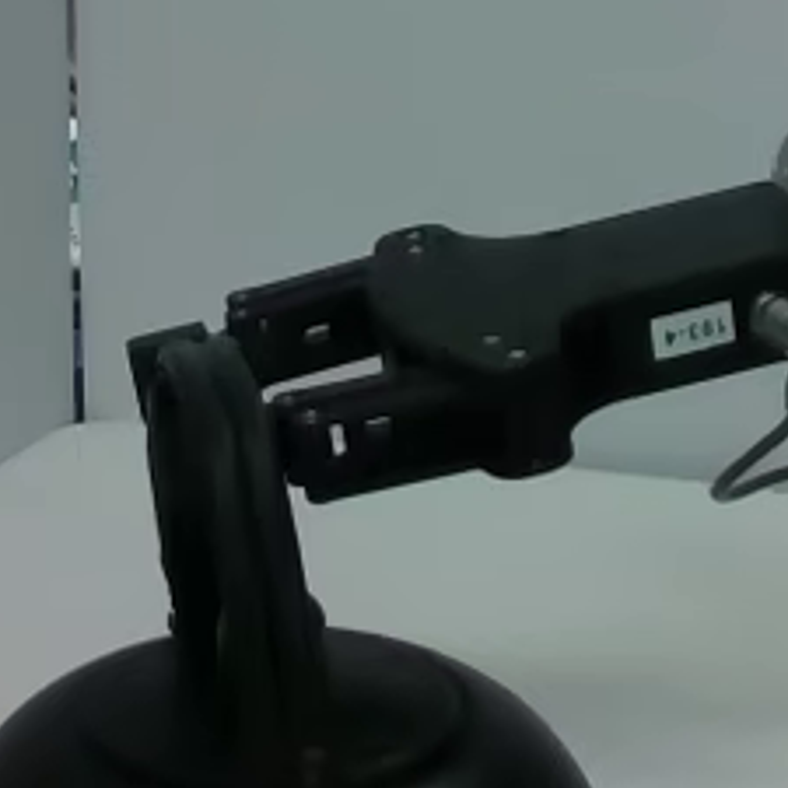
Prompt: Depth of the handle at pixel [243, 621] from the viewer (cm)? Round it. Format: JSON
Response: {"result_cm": 37}

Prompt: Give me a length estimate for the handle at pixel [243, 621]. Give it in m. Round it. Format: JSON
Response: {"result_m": 0.08}

